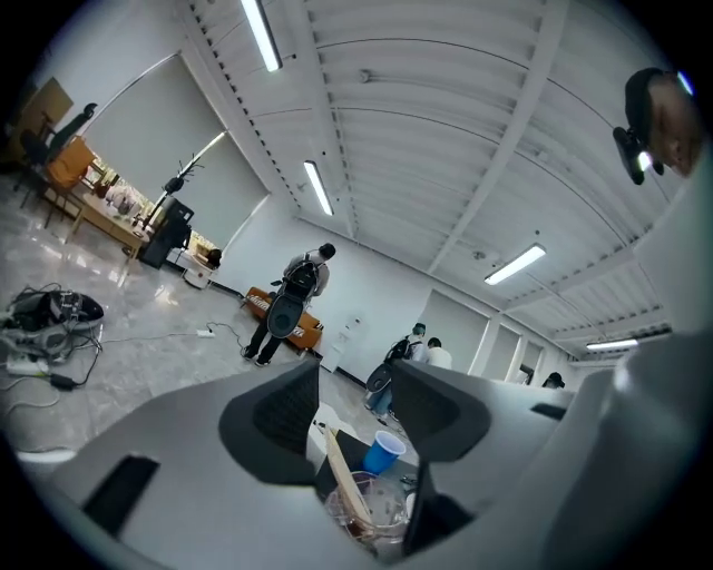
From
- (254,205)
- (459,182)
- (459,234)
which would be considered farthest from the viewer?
(254,205)

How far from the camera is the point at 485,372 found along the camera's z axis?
2.821 m

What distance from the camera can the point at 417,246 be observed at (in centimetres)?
315.6

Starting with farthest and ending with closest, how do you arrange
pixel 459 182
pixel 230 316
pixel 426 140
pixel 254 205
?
pixel 254 205 → pixel 230 316 → pixel 459 182 → pixel 426 140

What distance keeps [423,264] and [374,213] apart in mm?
1534

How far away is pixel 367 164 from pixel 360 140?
34.4 centimetres

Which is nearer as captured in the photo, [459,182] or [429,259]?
[459,182]

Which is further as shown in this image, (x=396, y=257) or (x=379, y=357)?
(x=396, y=257)

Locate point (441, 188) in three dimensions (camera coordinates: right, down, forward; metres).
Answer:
(1.064, -1.154, 1.779)

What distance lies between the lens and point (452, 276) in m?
3.332

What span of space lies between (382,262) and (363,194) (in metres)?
1.652

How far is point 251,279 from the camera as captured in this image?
3971mm

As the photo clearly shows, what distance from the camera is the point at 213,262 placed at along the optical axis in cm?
280.7

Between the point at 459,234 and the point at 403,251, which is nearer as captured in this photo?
the point at 459,234

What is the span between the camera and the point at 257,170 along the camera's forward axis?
9.620 ft

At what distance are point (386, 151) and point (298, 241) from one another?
3.197 meters

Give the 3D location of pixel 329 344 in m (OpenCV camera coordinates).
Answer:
(-0.528, 1.273, 3.292)

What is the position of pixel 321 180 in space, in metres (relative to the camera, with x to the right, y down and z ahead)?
(-0.518, -1.566, 2.338)

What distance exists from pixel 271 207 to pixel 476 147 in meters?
4.204

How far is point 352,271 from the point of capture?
12.568 feet

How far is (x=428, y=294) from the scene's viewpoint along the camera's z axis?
11.471 feet

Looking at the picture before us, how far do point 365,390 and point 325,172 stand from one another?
393.6cm

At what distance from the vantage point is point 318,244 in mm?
4175
